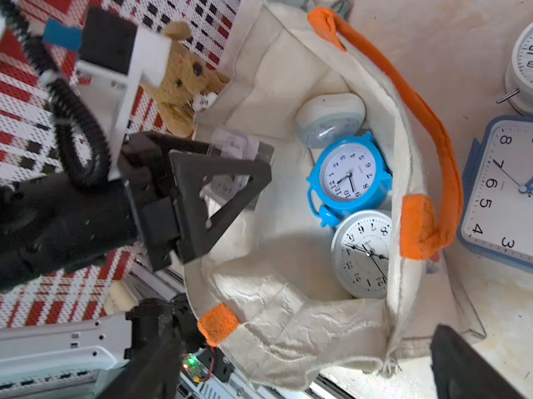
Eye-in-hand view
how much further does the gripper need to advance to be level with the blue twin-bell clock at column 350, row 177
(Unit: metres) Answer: ~0.327 m.
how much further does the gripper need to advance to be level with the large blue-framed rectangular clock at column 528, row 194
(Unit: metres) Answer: ~0.216 m.
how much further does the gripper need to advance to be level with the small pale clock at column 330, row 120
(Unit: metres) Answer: ~0.349 m.
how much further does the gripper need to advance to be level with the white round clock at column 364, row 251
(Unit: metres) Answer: ~0.240 m.
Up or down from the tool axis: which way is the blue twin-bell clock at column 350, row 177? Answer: Down.
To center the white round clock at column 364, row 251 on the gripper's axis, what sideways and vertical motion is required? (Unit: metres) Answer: Right 0.080 m; down 0.157 m.
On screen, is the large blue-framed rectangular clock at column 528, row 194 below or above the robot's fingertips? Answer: Above.
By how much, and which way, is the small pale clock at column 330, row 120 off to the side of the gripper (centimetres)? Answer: Right 4.1 cm.
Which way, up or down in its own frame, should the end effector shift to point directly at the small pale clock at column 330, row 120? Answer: Down.
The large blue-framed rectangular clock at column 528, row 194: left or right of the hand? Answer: Right.
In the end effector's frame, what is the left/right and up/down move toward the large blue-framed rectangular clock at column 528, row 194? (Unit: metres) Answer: Right 0.238 m; down 0.066 m.
